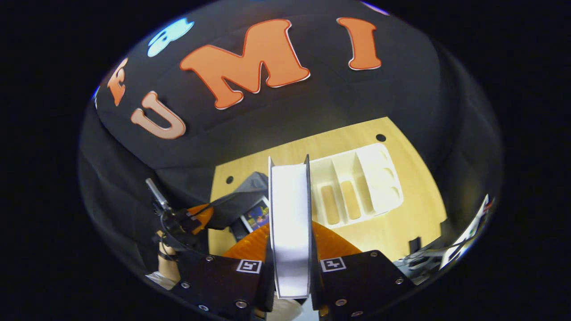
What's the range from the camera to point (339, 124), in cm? About 69.8 cm
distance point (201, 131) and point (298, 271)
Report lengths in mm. About 700 mm
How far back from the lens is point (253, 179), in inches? About 26.4 in
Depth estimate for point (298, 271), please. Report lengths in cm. About 9.1 cm
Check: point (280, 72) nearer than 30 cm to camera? No
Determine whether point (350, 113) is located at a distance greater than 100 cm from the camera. No
